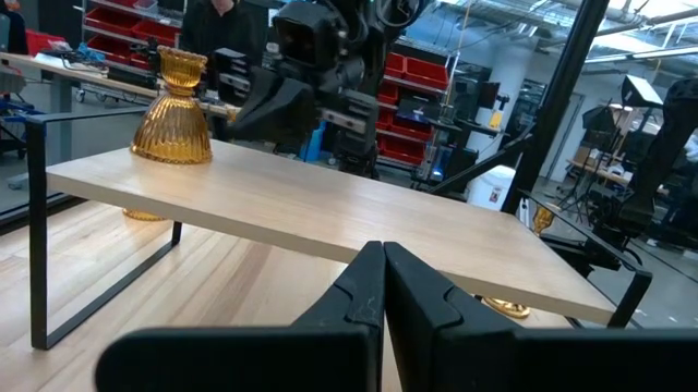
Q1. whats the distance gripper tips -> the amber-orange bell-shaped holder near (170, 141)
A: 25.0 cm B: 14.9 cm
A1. A

